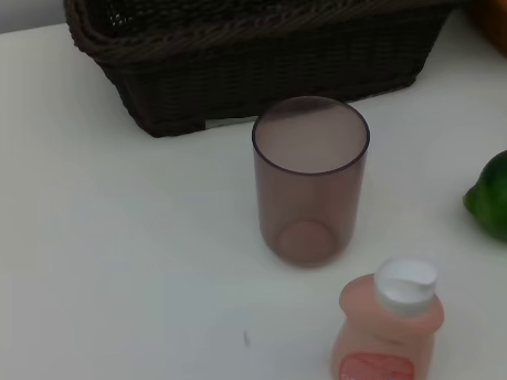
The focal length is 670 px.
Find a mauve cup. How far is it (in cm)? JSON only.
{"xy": [309, 178], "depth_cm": 37.2}
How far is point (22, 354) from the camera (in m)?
0.424
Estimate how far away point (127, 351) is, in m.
0.423
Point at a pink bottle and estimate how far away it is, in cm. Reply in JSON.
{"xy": [390, 338], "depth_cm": 33.0}
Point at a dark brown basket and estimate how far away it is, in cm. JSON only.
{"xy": [262, 57], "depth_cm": 48.8}
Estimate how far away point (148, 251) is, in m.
0.475
